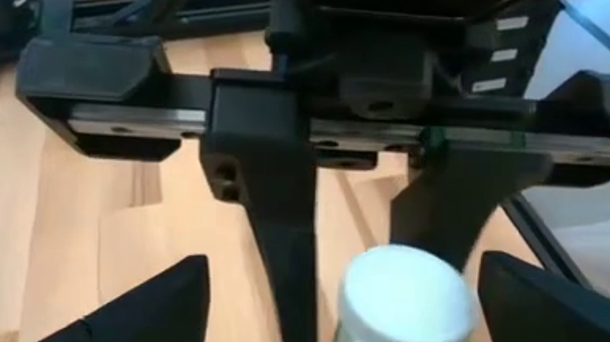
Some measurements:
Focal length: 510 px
Question: The gripper needs to line up with the small white-capped bottle; what side-to-side move does that take, in cm? Roughly is fine.
Answer: Right: 1 cm

